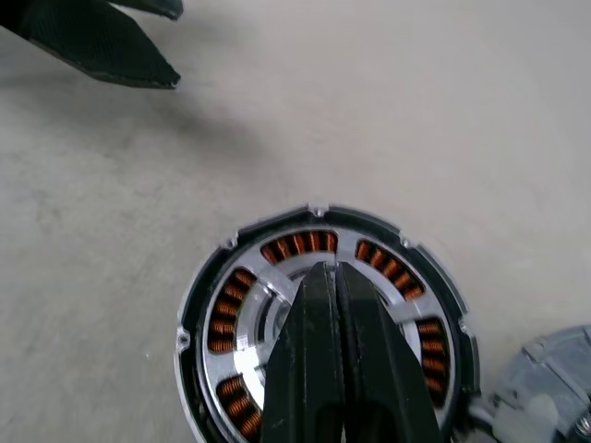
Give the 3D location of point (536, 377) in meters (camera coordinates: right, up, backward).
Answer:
(0.061, -0.039, -0.090)

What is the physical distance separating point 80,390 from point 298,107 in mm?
137

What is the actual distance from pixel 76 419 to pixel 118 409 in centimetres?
1.0

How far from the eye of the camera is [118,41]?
4.92 inches

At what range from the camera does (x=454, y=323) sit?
0.104m

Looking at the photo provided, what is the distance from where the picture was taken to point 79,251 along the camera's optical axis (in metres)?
0.119

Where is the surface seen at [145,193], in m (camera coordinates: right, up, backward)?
(-0.053, 0.010, -0.134)

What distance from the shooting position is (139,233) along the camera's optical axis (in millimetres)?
126

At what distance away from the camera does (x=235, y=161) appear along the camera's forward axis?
14.8 centimetres

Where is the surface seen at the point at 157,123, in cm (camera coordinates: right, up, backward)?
(-5.5, 4.0, -15.2)

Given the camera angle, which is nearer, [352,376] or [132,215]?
[352,376]

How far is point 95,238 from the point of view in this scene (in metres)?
0.122

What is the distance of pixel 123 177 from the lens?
13.7cm

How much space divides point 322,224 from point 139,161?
0.254ft

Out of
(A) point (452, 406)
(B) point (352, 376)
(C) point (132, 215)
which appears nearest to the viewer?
(B) point (352, 376)

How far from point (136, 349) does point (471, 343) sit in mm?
96

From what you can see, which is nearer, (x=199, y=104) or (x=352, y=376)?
(x=352, y=376)

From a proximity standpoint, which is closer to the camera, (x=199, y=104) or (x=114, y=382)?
(x=114, y=382)

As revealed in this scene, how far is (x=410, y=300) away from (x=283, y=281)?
0.121 feet

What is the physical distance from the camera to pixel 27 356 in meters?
0.102

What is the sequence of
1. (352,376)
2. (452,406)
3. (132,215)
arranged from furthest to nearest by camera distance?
(132,215), (452,406), (352,376)

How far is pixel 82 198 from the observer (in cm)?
13.0

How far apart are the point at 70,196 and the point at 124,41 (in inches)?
2.25
